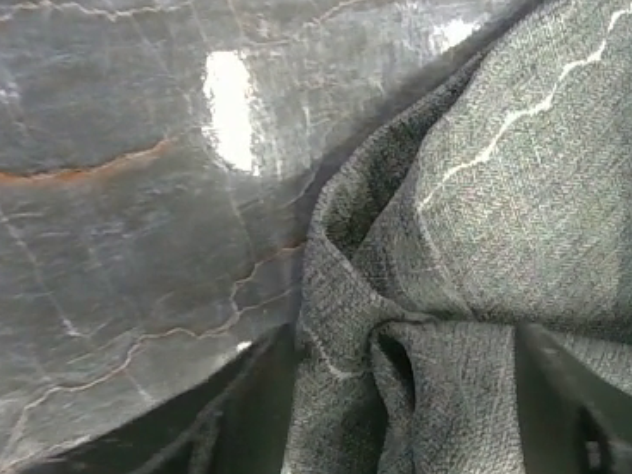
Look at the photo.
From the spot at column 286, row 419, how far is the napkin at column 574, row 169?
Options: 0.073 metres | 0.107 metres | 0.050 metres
0.107 metres
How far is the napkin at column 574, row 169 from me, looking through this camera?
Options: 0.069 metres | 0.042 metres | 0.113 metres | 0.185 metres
0.185 metres
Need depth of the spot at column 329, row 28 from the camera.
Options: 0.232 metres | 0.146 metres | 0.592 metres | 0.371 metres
0.146 metres
